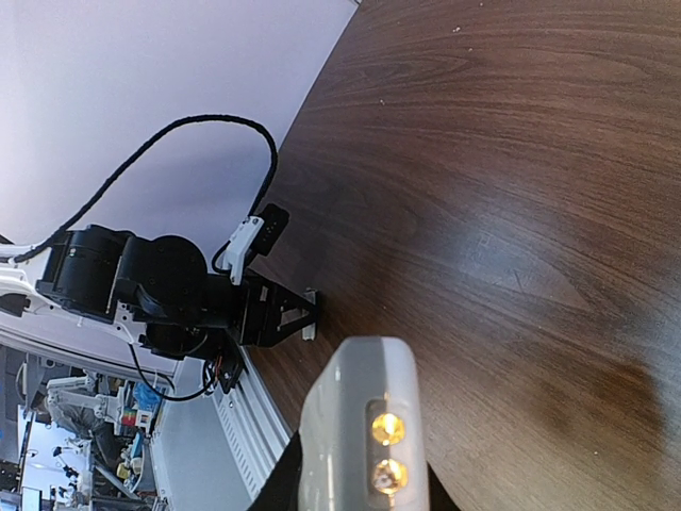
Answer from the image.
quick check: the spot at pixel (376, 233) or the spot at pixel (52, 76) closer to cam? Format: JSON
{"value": "spot at pixel (376, 233)"}

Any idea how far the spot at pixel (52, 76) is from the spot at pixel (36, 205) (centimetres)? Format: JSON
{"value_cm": 25.2}

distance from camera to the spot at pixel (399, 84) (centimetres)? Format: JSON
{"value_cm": 43.4}

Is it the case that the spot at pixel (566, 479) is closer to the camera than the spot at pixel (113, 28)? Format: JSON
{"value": true}

